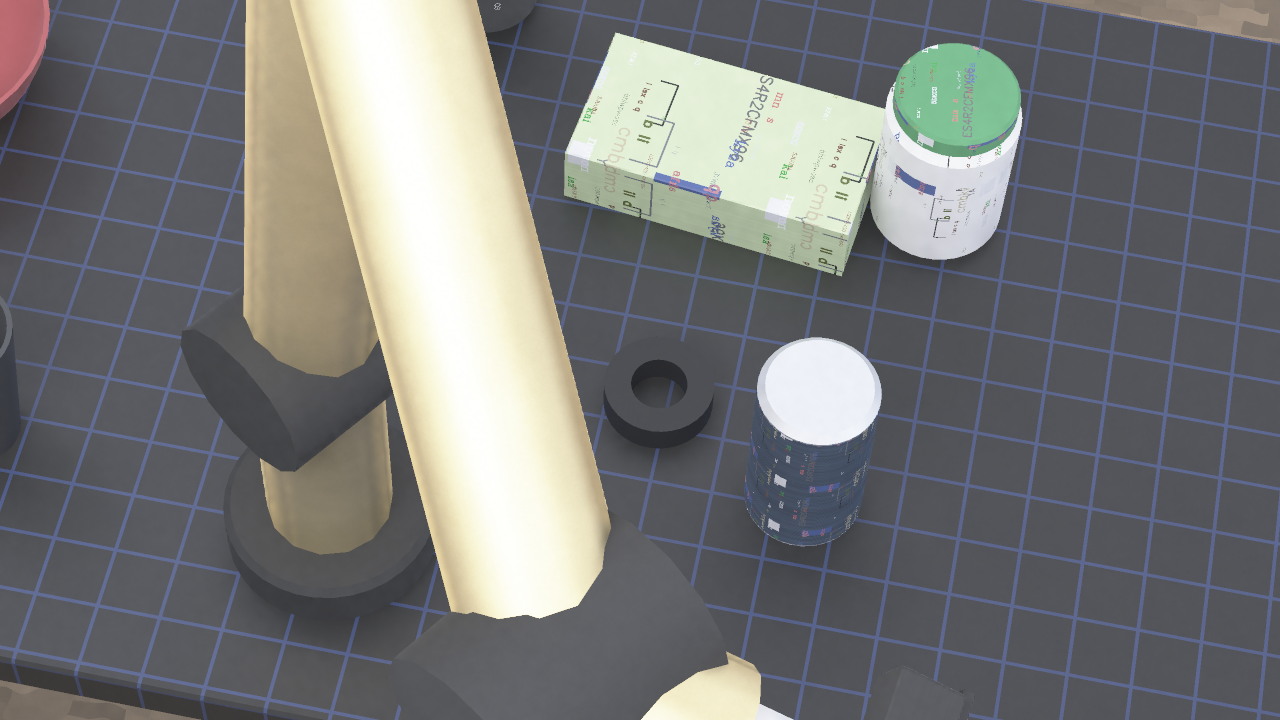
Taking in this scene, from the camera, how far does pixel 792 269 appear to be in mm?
1796

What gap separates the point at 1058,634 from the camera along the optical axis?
1677 millimetres

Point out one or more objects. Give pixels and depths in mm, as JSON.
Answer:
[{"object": "jar", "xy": [946, 151], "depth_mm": 1708}]

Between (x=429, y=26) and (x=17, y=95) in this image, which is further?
(x=17, y=95)

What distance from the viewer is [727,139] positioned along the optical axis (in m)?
1.787

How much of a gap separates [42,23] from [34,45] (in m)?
0.018

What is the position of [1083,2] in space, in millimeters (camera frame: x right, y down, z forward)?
(394, -318, 2717)

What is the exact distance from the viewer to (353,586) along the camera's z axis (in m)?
1.641

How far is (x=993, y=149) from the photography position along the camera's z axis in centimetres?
171.8

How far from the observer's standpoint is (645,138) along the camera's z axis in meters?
1.786

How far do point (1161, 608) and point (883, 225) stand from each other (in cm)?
28.2

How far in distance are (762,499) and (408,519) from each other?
0.635 ft

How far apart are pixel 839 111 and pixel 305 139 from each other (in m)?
0.582

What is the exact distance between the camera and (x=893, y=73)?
1872 millimetres

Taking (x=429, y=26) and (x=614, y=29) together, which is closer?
(x=429, y=26)

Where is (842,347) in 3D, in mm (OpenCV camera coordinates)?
(108, -7, 1625)

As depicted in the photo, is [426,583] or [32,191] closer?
[426,583]

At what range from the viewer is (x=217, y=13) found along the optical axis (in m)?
1.879
